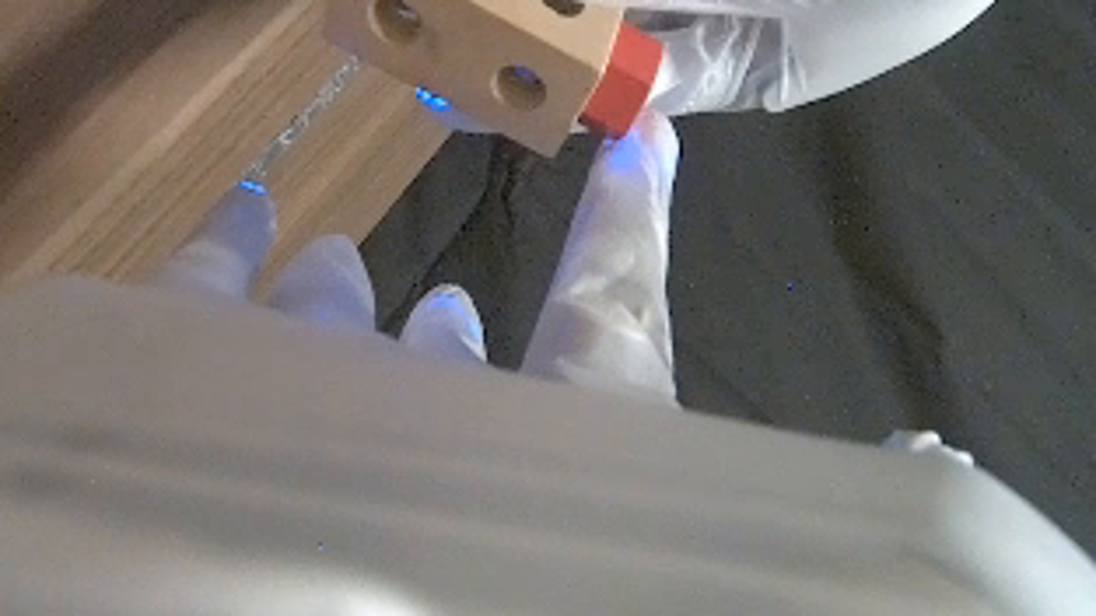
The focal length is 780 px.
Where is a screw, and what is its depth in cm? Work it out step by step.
Position in the image: (625, 78)
Edge pixels: (603, 133), (645, 38)
Span in the image = sqrt((645 - 603)^2 + (133 - 38)^2) = 104 px
Actual span ≈ 2.2 cm
Distance from the camera = focal length * actual span / span in the image = 780 * 2.2 / 104 = 16.5 cm
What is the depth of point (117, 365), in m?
0.068
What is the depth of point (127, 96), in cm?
22.6
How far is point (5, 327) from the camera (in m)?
0.069
